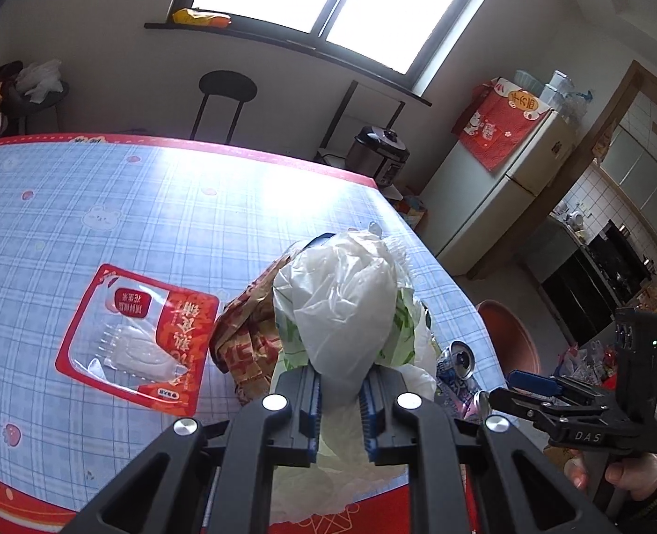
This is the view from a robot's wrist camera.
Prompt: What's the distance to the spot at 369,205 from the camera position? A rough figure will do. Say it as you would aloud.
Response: sixty-two centimetres

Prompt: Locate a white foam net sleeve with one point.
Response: not in the image

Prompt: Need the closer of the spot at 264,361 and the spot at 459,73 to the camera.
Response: the spot at 264,361

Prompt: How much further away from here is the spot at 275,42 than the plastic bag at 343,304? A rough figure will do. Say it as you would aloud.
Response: eighty-six centimetres

